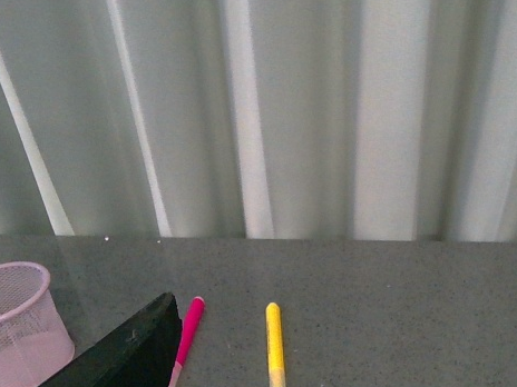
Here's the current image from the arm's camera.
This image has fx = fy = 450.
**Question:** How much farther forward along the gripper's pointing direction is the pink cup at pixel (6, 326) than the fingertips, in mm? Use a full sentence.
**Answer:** In the gripper's forward direction, the gap from the tips to the pink cup at pixel (6, 326) measures 198 mm.

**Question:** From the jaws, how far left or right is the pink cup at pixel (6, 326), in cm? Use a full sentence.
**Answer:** The left/right displacement of the pink cup at pixel (6, 326) relative to the tool tip is 27.6 cm left.

